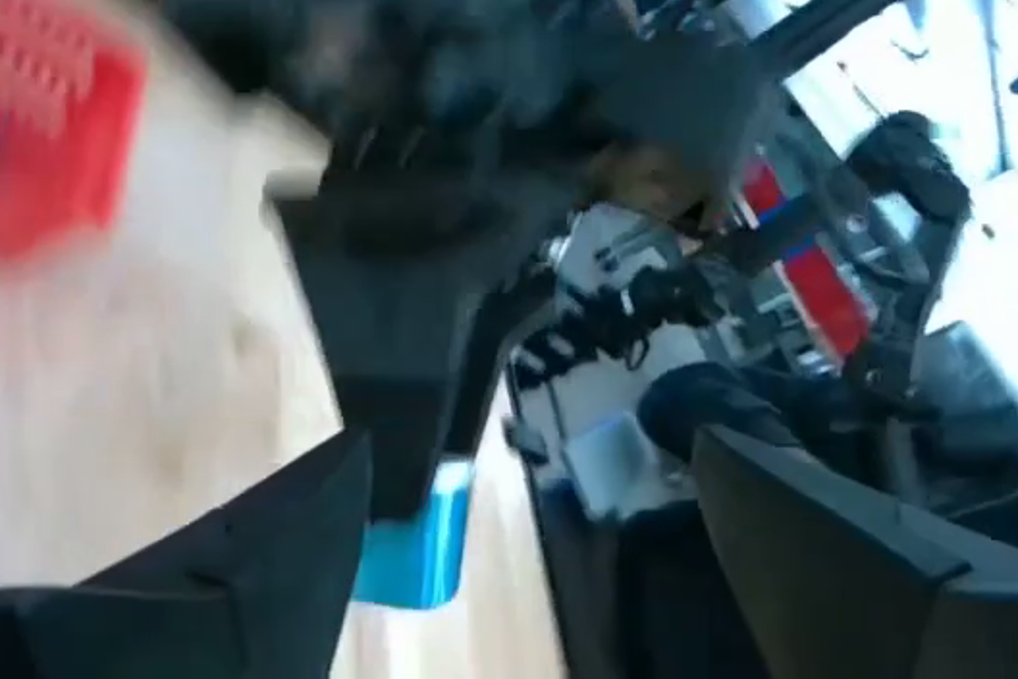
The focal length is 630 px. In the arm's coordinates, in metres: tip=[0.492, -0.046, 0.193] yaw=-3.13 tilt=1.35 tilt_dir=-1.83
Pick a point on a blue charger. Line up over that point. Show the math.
Blue charger: at (415, 537)
Where the gripper would land: below the picture
Error right in the picture ≈ 0.018 m
Error up in the picture ≈ 0.010 m
Picture right, in the arm's axes = (cos(yaw), sin(yaw)) = (cos(-3.13), sin(-3.13)) = (-1.000, -0.012)
Picture up, in the arm's axes = (-sin(yaw), cos(yaw)) = (0.012, -1.000)
Move = error right · picture right + error up · picture up = 0.018 · (-1.000, -0.012) + 0.010 · (0.012, -1.000) = (-0.018, -0.010) m
Goal = tip + move = (0.492, -0.046) + (-0.018, -0.010) = (0.474, -0.056) m
Distance to move = √((-0.018)² + (-0.010)²) = 0.021 m
Lined up before moving (within 0.02 m)? 0.021 ≥ 0.02, so no
